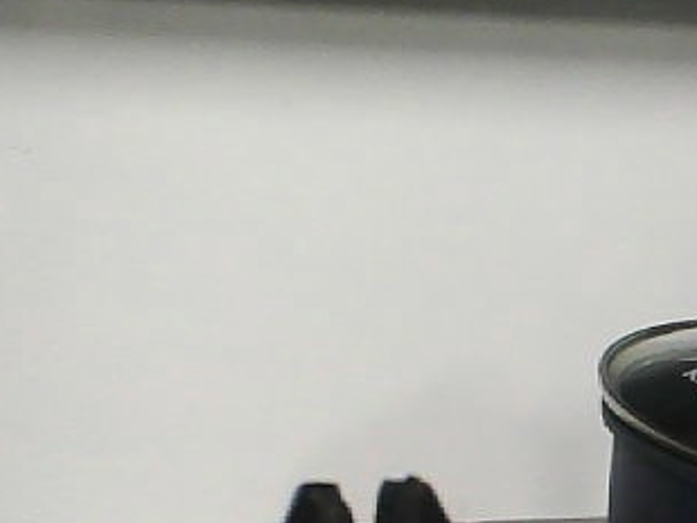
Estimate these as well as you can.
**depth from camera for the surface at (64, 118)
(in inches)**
20.9 inches

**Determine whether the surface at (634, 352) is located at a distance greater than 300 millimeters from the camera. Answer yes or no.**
yes

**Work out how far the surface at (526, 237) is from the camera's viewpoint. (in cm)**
59.0 centimeters

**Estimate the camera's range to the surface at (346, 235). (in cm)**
57.0 centimeters

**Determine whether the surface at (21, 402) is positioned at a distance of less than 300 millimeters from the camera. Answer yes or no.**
no

